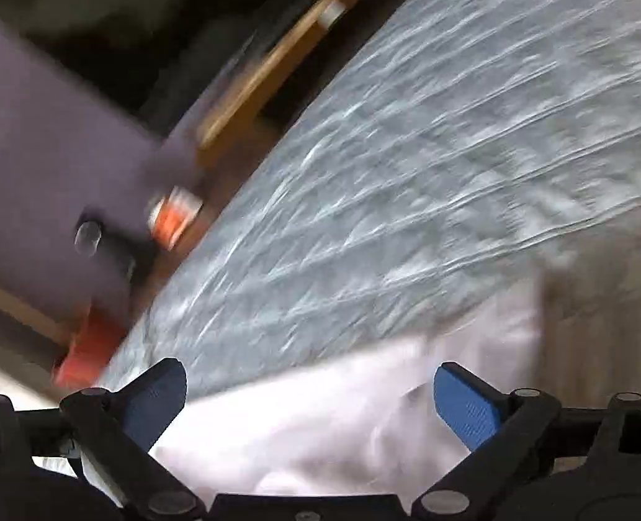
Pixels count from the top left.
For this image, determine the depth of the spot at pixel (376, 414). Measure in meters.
0.193m
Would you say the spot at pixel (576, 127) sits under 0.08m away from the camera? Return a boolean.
false
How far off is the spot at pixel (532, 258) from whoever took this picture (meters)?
0.179m
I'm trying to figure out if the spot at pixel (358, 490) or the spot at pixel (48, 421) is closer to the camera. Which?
the spot at pixel (48, 421)
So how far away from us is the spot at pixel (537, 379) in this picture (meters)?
0.146m
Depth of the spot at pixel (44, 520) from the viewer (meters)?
0.041m
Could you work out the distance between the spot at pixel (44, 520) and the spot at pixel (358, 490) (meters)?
0.160m
